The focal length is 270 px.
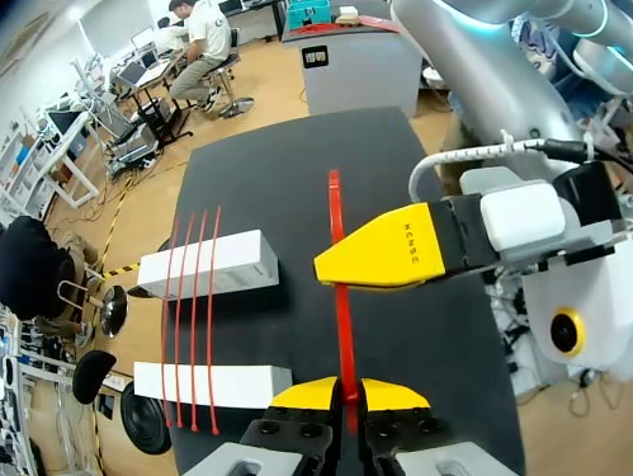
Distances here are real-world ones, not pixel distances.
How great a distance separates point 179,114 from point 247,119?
1.064 metres

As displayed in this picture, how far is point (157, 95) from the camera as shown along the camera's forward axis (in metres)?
3.071

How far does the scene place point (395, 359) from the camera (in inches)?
16.25

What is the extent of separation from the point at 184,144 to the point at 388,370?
258.7cm

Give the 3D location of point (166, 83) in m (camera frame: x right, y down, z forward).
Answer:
(-1.682, -1.706, 2.240)

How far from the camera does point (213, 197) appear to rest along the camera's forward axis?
0.673 metres

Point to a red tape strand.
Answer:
(344, 326)

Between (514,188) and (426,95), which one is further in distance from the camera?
(426,95)

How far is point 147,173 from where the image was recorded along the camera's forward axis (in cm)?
216.3

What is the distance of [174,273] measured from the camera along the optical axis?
44.2 cm

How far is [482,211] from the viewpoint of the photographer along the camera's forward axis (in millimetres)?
82

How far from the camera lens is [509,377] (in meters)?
0.348

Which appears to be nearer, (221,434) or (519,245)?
(519,245)

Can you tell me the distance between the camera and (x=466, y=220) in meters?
0.084

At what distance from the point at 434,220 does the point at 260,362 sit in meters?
0.451

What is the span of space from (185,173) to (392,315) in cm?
71.2

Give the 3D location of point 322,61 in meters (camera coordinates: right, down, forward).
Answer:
(-0.001, -1.126, 1.446)
